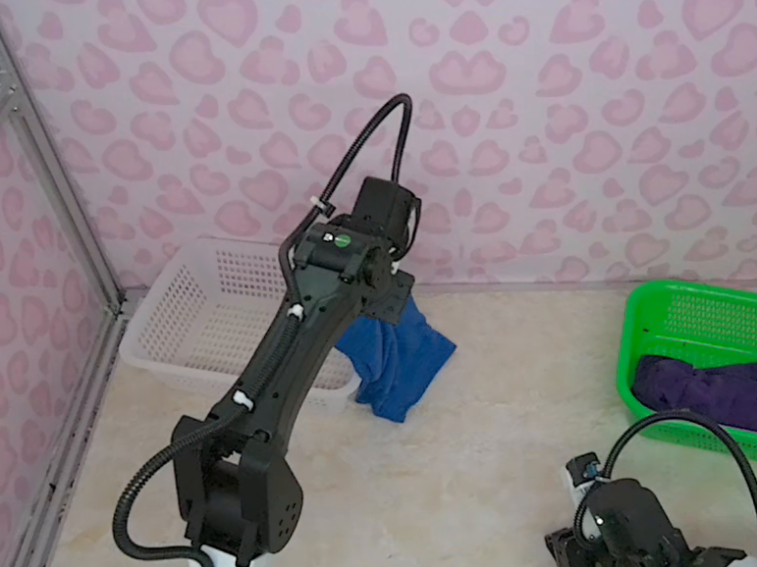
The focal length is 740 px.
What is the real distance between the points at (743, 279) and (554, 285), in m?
0.325
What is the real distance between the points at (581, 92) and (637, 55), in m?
0.084
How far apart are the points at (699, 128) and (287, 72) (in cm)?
57.8
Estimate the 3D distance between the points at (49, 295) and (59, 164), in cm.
19.4
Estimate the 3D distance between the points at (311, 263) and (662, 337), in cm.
66.5
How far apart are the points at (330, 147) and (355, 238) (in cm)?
40.9
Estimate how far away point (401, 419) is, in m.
1.064
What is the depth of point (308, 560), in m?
0.932
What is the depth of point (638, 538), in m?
0.699
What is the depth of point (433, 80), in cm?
99.3
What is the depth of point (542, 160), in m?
1.083
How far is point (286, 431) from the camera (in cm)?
62.3
